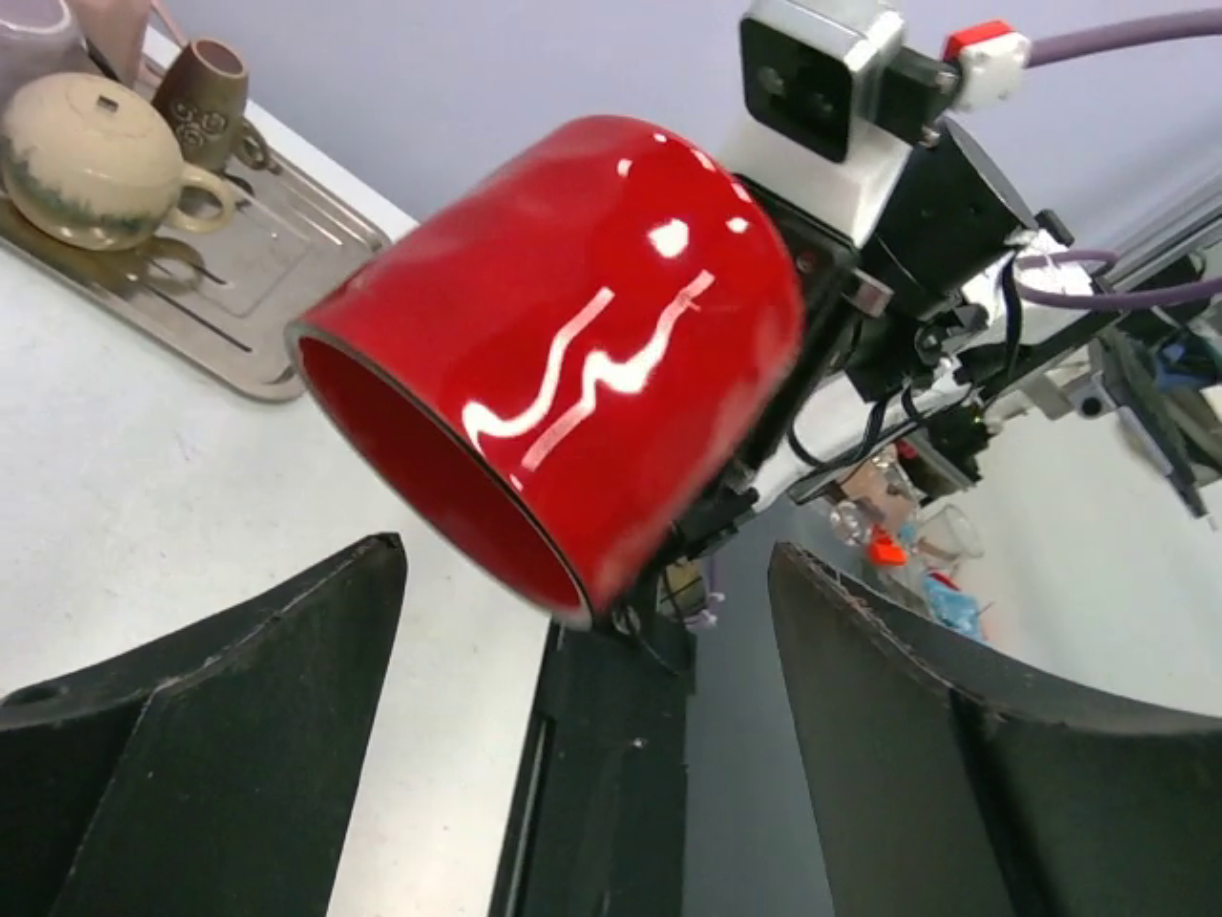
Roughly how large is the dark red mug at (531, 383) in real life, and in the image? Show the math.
Physical size: about 11.5 cm
Endpoints: (410, 504), (735, 180)
Apparent size = sqrt((735 - 410)^2 + (504 - 180)^2) = 459 px
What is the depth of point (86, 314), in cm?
49.0
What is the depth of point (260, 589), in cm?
47.0
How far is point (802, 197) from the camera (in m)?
0.244
